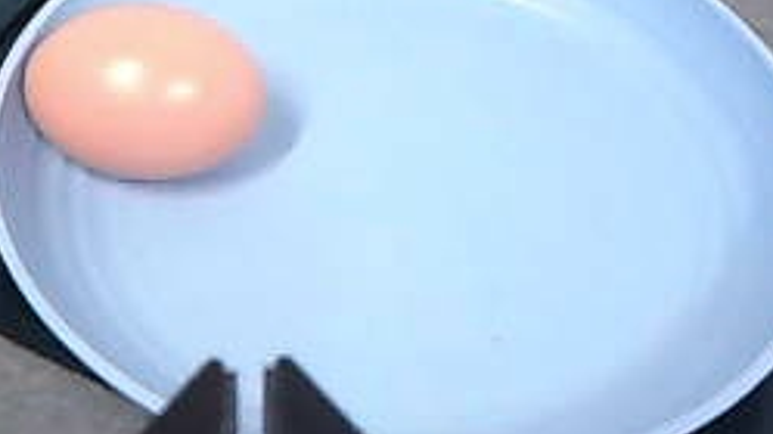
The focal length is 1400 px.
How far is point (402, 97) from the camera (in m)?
0.375
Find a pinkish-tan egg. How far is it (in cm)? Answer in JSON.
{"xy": [144, 91], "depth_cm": 32.9}
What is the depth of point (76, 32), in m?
0.339
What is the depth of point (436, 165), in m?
0.359
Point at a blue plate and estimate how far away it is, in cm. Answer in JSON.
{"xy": [523, 209], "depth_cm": 34.9}
